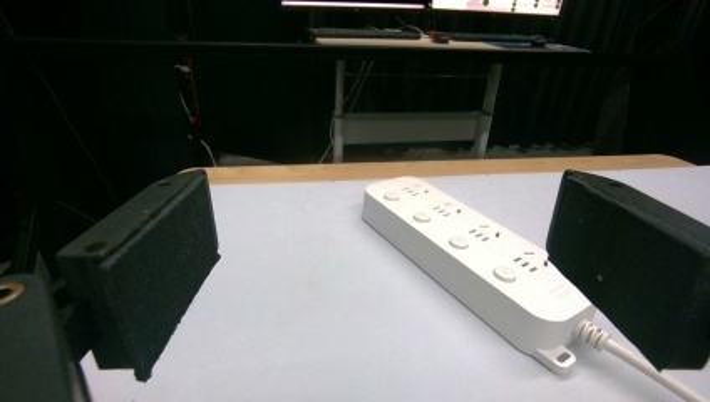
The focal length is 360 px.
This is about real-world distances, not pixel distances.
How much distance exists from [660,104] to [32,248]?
6.846ft

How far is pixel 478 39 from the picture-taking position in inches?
58.15

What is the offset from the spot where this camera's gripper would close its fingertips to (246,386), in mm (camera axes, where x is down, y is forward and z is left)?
(101, 90, 70)

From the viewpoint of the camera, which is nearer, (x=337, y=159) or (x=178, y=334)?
(x=178, y=334)

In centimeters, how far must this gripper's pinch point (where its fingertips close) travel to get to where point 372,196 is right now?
22.9

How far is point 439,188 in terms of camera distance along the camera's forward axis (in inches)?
17.27

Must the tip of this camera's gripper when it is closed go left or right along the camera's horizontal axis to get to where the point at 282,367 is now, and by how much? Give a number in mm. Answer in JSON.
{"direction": "left", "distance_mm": 53}

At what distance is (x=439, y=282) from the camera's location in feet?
0.917

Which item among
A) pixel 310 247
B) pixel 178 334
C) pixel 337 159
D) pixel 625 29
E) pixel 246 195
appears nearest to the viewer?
pixel 178 334

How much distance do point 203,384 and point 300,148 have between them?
6.608ft

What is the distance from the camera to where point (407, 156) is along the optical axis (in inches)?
93.19

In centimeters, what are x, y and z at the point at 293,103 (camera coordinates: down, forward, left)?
(-55.0, 203.3, 34.3)

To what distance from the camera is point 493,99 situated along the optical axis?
181.2 centimetres

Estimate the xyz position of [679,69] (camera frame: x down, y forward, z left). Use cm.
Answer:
(-43.2, 118.2, -105.9)

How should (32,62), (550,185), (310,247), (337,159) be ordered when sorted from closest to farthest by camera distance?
(310,247)
(550,185)
(32,62)
(337,159)

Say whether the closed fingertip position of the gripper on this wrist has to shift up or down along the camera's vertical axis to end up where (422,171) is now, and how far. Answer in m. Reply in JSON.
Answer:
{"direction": "up", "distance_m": 0.044}

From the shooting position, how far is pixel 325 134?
214.2 centimetres

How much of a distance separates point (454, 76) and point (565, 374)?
2221 millimetres

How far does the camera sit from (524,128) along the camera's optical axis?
2564mm

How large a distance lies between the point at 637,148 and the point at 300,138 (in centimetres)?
158.8

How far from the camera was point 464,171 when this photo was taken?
0.514 m

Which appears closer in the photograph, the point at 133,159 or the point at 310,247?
the point at 310,247

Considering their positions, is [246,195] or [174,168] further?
[174,168]

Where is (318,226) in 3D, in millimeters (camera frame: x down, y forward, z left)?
(25, 350, 35)

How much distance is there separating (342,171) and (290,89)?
1.637m

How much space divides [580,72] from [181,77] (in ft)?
8.173

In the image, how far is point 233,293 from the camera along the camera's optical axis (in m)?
0.264
